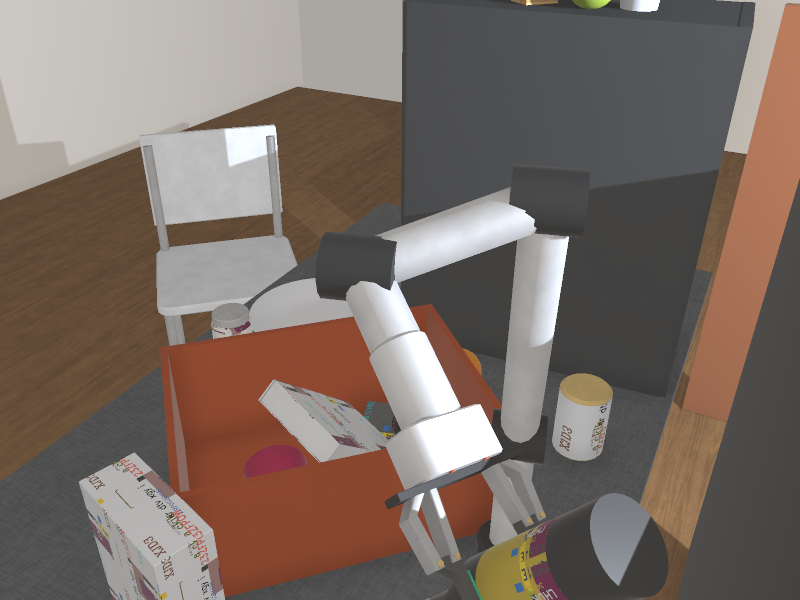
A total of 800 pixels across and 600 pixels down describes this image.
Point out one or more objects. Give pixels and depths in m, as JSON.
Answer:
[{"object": "book", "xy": [322, 422], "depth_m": 0.903}]

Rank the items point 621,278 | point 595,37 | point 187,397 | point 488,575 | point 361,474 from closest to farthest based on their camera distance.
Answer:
1. point 488,575
2. point 361,474
3. point 595,37
4. point 187,397
5. point 621,278

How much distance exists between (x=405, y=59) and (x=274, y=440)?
1.993 ft

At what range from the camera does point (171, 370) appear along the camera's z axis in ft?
3.405

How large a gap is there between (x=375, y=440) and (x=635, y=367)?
470 millimetres

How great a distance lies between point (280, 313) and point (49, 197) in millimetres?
3157

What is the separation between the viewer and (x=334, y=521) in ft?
2.853

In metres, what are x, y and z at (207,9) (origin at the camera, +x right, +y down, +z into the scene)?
(-1.296, -1.955, 4.974)

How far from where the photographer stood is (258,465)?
3.130 ft

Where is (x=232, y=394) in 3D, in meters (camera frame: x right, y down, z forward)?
(-0.247, 0.139, 1.089)

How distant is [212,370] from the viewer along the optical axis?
1.058 m

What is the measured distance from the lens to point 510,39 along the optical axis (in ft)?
3.407

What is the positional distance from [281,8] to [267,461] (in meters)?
5.334

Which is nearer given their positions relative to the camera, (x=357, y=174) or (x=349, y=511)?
(x=349, y=511)

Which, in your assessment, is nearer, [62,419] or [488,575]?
[488,575]

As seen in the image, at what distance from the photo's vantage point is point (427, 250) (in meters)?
0.580

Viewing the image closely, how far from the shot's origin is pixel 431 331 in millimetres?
1121

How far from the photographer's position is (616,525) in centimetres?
43.4
